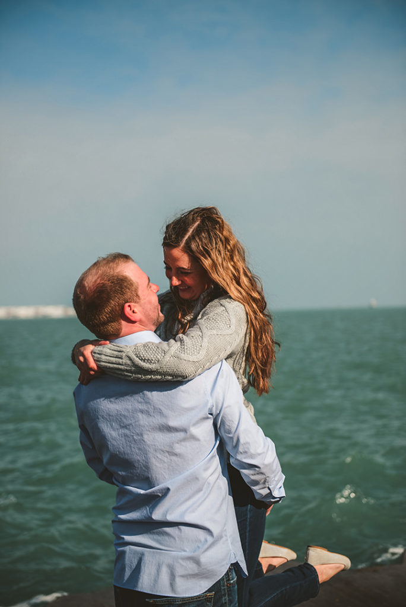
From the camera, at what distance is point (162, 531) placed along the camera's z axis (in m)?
1.83

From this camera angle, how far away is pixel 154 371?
68.9 inches

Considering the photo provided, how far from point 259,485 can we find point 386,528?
6.29 meters

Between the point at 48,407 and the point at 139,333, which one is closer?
the point at 139,333

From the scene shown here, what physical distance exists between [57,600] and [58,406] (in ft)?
48.8

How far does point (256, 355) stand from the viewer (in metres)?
2.51

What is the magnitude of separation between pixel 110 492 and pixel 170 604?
834 cm

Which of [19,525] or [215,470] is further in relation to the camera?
[19,525]

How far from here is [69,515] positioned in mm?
8484

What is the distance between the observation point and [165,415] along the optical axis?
1779mm

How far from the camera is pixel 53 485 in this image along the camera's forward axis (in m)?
9.94

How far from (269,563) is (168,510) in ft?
5.99

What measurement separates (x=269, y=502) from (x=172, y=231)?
1365 millimetres

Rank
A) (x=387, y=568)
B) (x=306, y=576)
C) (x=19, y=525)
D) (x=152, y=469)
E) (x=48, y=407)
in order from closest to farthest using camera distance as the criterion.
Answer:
1. (x=152, y=469)
2. (x=306, y=576)
3. (x=387, y=568)
4. (x=19, y=525)
5. (x=48, y=407)

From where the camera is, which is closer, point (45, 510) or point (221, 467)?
point (221, 467)

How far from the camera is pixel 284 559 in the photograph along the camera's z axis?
3.37 meters

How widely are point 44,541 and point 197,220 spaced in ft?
21.3

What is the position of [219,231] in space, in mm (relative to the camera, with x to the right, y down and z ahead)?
(83, -355, 2578)

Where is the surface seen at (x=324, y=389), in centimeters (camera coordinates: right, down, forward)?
(475, 334, 2042)

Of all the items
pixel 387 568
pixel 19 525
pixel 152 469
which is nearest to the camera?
pixel 152 469

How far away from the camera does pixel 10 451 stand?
12227 mm

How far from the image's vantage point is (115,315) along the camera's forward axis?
6.28 ft

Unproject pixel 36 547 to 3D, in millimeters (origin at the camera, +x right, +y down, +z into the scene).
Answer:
(-2284, 3350, 7188)
